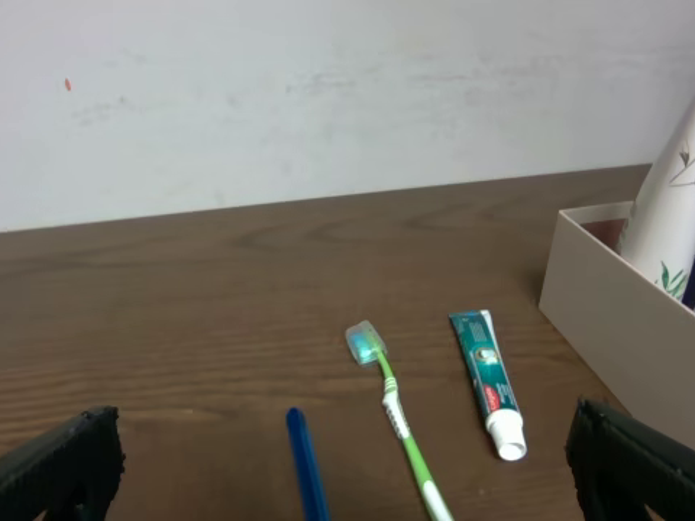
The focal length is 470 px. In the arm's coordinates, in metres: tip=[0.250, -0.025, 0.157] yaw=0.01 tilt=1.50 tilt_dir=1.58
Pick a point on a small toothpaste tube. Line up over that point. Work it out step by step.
Small toothpaste tube: at (471, 323)
Going straight down, the gripper lands: below the picture
Gap right in the picture ≈ 0.102 m
Gap up in the picture ≈ 0.228 m
Picture right, in the arm's axes = (cos(yaw), sin(yaw)) = (cos(0.01), sin(0.01)) = (1.000, 0.010)
Picture up, in the arm's axes = (-sin(yaw), cos(yaw)) = (-0.010, 1.000)
Move = gap right · picture right + gap up · picture up = 0.102 · (1.000, 0.010) + 0.228 · (-0.010, 1.000) = (0.100, 0.229) m
Target = tip + move = (0.250, -0.025) + (0.100, 0.229) = (0.350, 0.204) m
Length of the move = √(0.100² + 0.229²) = 0.250 m
Lined up to begin with (within 0.02 m)? 0.250 ≥ 0.02, so no
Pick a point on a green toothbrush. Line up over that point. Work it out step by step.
Green toothbrush: at (365, 342)
Going straight down, the gripper lands: below the picture
Gap right in the picture ≈ 0.019 m
Gap up in the picture ≈ 0.217 m
Picture right, in the arm's axes = (cos(yaw), sin(yaw)) = (cos(0.01), sin(0.01)) = (1.000, 0.010)
Picture up, in the arm's axes = (-sin(yaw), cos(yaw)) = (-0.010, 1.000)
Move = gap right · picture right + gap up · picture up = 0.019 · (1.000, 0.010) + 0.217 · (-0.010, 1.000) = (0.017, 0.217) m
Target = tip + move = (0.250, -0.025) + (0.017, 0.217) = (0.267, 0.192) m
Length of the move = √(0.017² + 0.217²) = 0.218 m
Lined up to begin with (within 0.02 m)? 0.218 ≥ 0.02, so no
